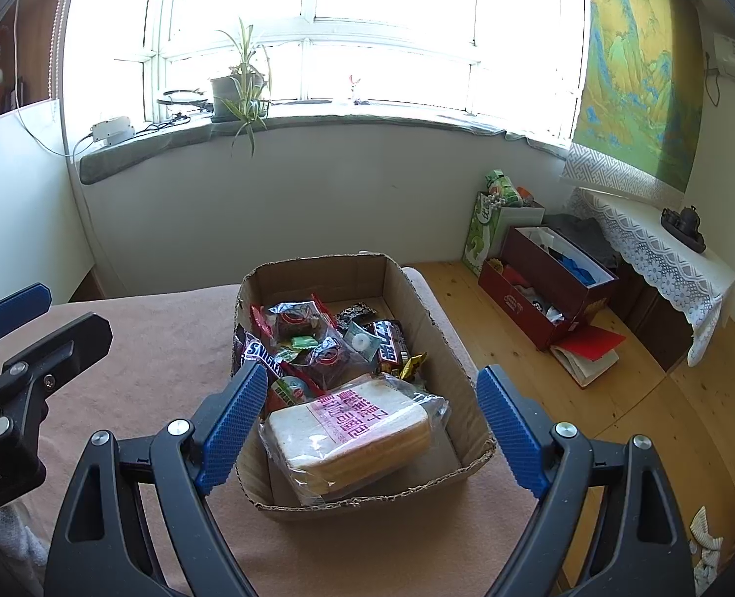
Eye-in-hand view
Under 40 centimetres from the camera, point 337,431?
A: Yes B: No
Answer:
A: Yes
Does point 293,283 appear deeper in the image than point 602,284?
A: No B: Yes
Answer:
A: No
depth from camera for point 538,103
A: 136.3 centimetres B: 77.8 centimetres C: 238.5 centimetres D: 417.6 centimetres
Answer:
A: 136.3 centimetres
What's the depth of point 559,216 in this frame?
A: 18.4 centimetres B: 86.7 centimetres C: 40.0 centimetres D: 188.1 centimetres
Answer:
B: 86.7 centimetres
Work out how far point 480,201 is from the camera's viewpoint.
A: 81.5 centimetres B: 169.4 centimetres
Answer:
A: 81.5 centimetres
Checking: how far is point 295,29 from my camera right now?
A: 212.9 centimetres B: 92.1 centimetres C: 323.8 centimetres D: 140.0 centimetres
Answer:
B: 92.1 centimetres
